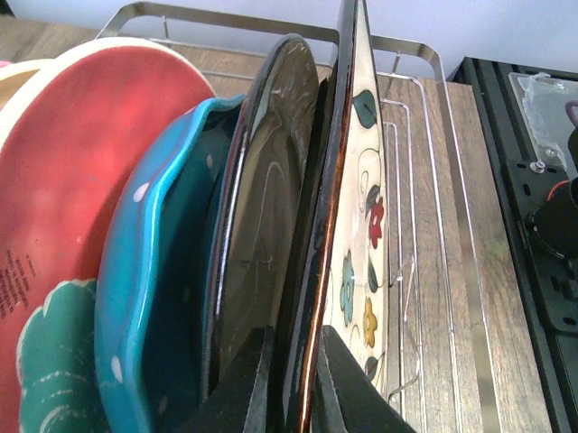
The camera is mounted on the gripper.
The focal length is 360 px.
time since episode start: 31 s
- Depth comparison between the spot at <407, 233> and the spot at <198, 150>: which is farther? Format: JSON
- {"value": "spot at <407, 233>"}
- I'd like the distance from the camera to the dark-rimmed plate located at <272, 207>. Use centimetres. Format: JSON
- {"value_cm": 12}
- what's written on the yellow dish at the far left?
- The big dish on the left is red or coral with a pale rim, not yellow.
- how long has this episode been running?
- 31 seconds
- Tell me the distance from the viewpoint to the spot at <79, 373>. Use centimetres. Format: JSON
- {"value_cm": 14}
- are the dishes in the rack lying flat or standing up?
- standing up on edge
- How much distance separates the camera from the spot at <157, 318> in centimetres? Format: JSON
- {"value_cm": 11}
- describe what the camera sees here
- Several plates or dishes stand on edge in a metal wire rack on a wood-look surface, with the dark gripper fingers around a dark-rimmed one and some black equipment off to the right.
